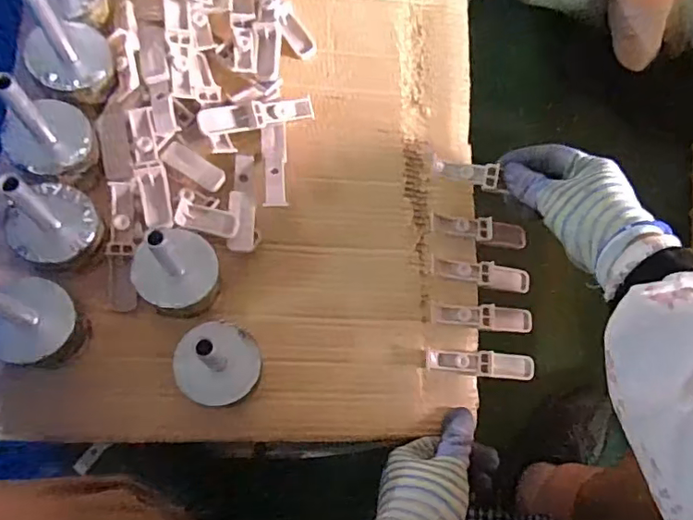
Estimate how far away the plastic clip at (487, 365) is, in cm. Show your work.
Opposite edges: (425, 359), (535, 369)
Physical size ~ 9.5 cm
Size in pixels = sqrt((535 - 425)**2 + (369 - 359)**2) = 110 px
Focal length ~ 540 px
Depth = focal length * physical size / size in pixels = 540 * 9.5 / 110 = 46.6 cm
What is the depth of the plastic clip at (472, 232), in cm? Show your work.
Opposite edges: (430, 221), (526, 237)
Physical size ~ 8.7 cm
Size in pixels = sqrt((526 - 430)**2 + (237 - 221)**2) = 97 px
Depth = focal length * physical size / size in pixels = 540 * 8.7 / 97 = 48.4 cm
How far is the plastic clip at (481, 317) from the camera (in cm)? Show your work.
Opposite edges: (429, 315), (532, 321)
Physical size ~ 9.0 cm
Size in pixels = sqrt((532 - 429)**2 + (321 - 315)**2) = 103 px
Depth = focal length * physical size / size in pixels = 540 * 9.0 / 103 = 47.2 cm
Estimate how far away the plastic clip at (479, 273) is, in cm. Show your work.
Opposite edges: (430, 262), (529, 284)
Physical size ~ 9.0 cm
Size in pixels = sqrt((529 - 430)**2 + (284 - 262)**2) = 101 px
Depth = focal length * physical size / size in pixels = 540 * 9.0 / 101 = 48.1 cm
